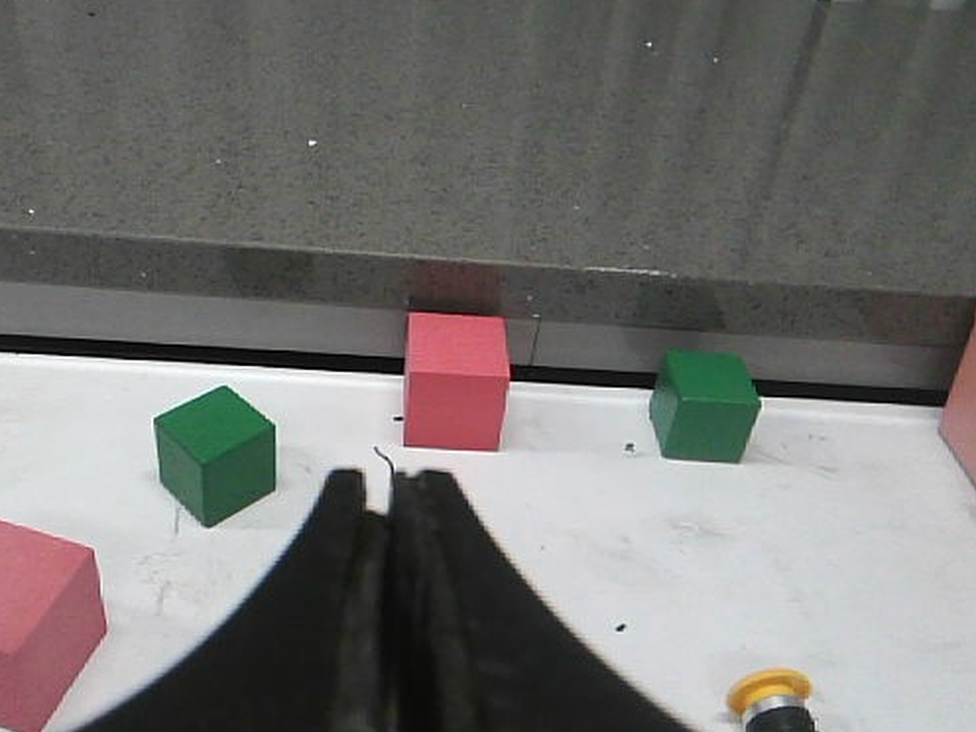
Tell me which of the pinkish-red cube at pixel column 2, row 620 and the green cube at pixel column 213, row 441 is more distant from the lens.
The green cube.

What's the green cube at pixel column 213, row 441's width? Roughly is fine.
7 cm.

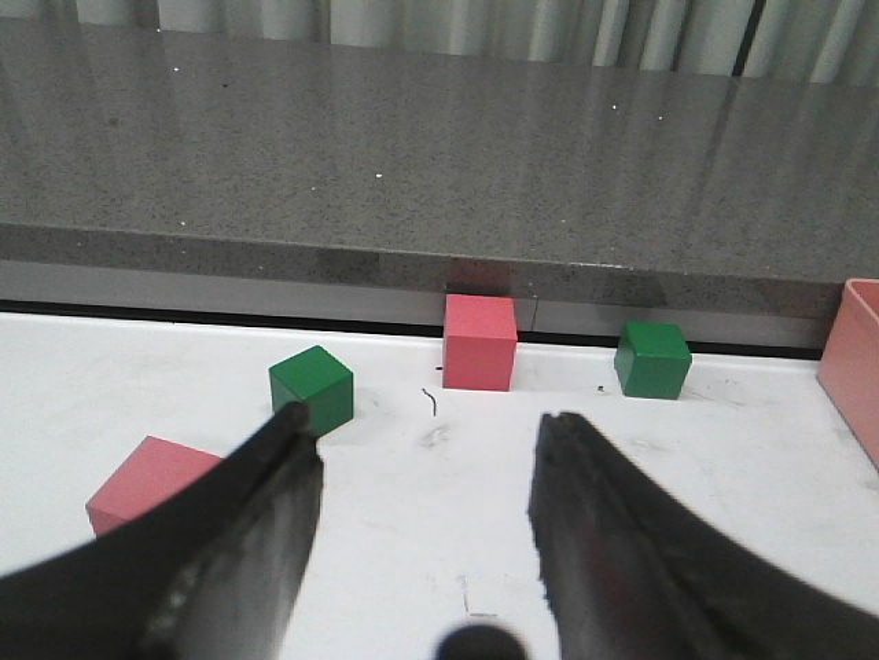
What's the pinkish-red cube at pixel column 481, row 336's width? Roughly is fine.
6 cm.

